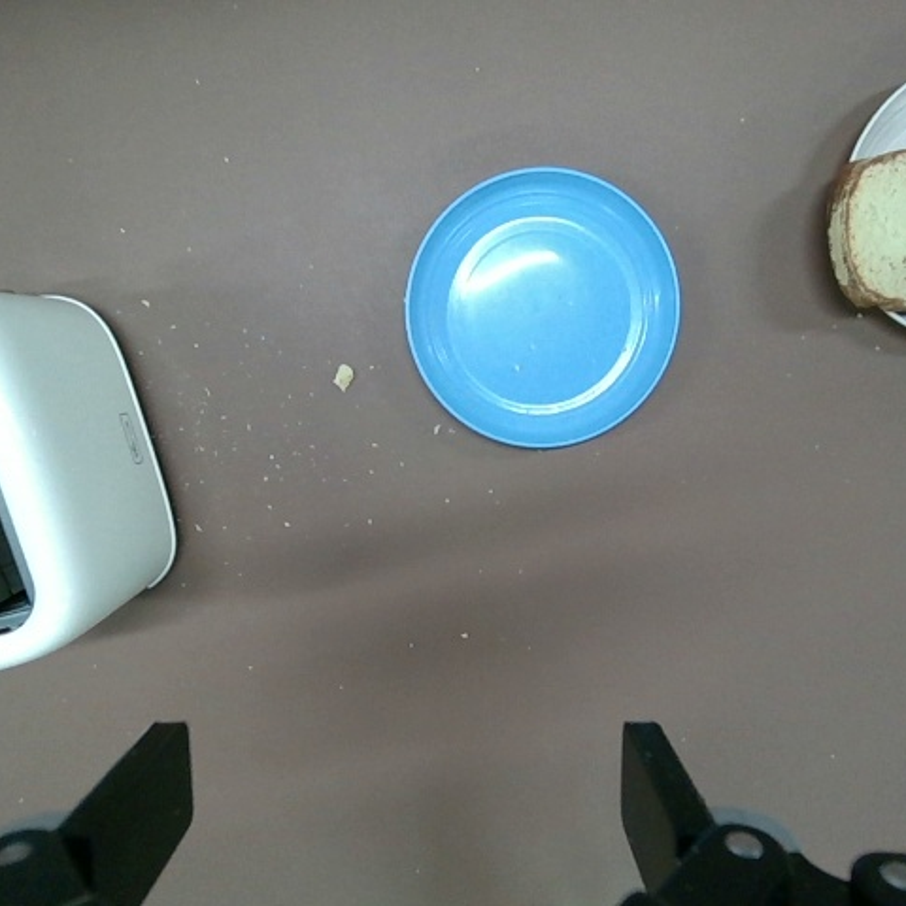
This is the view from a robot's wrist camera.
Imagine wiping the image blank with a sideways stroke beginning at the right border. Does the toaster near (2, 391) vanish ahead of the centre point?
no
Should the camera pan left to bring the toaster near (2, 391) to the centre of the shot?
yes
